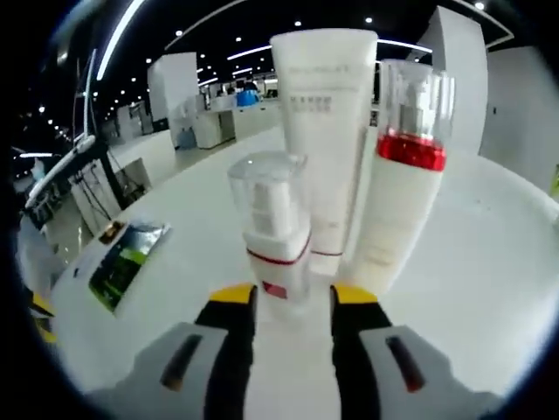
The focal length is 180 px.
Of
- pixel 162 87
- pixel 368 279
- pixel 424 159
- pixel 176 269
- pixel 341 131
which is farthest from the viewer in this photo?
pixel 162 87

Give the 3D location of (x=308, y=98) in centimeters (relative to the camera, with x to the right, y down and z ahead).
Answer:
(0.9, -5.5, 8.3)

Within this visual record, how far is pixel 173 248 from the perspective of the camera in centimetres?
19.0

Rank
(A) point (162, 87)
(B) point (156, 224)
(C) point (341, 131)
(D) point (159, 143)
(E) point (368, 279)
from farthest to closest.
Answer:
1. (A) point (162, 87)
2. (D) point (159, 143)
3. (B) point (156, 224)
4. (E) point (368, 279)
5. (C) point (341, 131)

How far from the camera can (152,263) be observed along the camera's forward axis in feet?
0.549

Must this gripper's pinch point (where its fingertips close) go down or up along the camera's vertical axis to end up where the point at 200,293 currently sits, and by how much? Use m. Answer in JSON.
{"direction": "down", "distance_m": 0.028}

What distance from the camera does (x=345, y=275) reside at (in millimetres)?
144

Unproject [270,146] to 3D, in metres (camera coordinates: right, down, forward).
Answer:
(-0.059, -0.162, 0.489)

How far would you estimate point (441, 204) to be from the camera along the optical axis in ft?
0.760

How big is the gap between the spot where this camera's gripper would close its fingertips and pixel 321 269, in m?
0.028

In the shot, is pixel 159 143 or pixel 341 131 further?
pixel 159 143

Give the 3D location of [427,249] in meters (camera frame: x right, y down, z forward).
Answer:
(0.157, 0.052, 0.165)

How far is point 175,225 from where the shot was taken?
22.7 cm

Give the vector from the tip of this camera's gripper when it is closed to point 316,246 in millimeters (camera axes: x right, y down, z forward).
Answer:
(8, -24, 8)

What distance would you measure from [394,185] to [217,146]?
380.0 cm

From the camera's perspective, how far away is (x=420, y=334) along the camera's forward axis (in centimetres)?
9.2

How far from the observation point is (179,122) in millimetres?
3426

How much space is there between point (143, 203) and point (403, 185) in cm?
41.9

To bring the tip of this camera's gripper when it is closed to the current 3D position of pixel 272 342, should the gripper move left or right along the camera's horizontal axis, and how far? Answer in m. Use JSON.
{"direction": "left", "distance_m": 0.025}

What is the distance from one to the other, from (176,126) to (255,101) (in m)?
2.183

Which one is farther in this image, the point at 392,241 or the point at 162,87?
the point at 162,87

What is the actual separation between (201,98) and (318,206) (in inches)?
164.42

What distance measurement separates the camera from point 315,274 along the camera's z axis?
0.158 m

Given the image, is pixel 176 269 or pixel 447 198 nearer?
pixel 176 269

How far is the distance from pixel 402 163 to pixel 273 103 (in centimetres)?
296.1

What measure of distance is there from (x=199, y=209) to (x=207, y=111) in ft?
11.894

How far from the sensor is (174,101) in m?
3.092
